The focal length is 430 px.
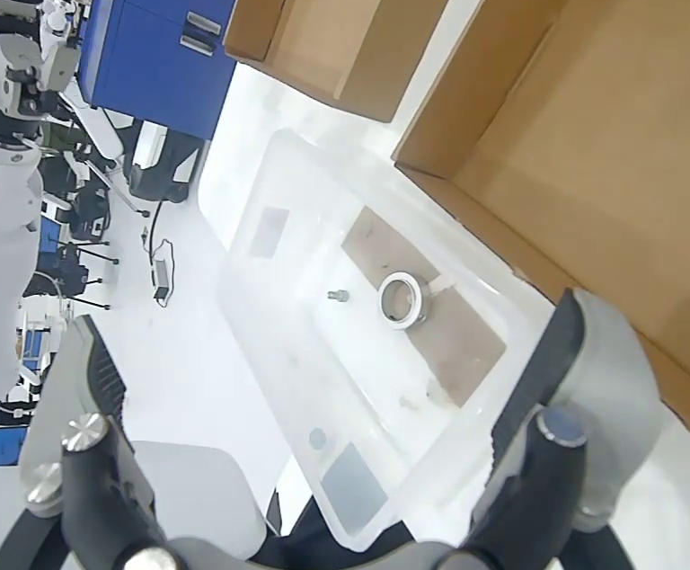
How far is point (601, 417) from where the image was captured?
0.272ft

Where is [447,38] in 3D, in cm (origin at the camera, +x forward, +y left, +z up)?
(38.0, -9.3, 21.3)

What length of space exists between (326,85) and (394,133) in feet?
0.432

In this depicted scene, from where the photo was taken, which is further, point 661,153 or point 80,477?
point 661,153

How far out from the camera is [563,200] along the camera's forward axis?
11.41 inches

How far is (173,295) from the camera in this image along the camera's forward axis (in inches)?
104.83

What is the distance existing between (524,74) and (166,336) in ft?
8.856

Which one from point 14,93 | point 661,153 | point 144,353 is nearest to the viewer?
point 661,153

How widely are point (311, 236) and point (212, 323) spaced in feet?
6.197

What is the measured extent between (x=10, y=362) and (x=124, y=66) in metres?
0.994

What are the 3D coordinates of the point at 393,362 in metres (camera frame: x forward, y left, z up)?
(0.384, -0.048, -0.068)

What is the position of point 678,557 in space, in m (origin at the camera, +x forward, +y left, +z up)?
(0.229, -0.178, -0.144)

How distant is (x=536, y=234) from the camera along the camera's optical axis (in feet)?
0.984

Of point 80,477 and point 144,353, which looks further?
point 144,353

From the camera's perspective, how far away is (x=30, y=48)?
0.371 m

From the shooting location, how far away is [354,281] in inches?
17.07

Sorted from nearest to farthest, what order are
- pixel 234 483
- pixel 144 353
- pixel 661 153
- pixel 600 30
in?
pixel 661 153, pixel 600 30, pixel 234 483, pixel 144 353

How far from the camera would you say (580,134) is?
0.286 metres

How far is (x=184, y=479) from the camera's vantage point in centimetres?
46.5

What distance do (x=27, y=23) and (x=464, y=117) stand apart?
417 millimetres

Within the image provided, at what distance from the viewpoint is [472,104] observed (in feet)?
1.041

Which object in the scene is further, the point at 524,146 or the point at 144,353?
the point at 144,353

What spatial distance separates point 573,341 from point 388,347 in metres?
0.306
